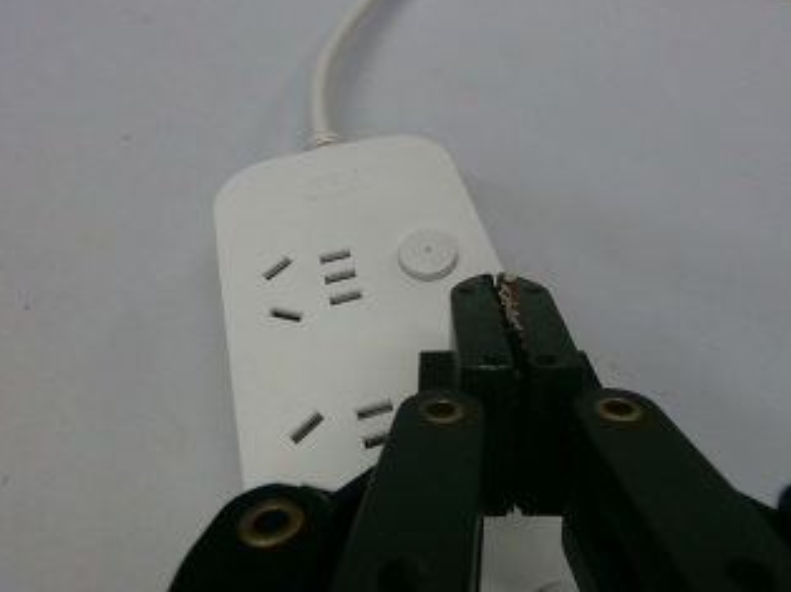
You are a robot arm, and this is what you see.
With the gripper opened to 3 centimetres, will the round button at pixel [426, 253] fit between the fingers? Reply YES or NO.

YES

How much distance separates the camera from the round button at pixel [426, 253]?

13 centimetres

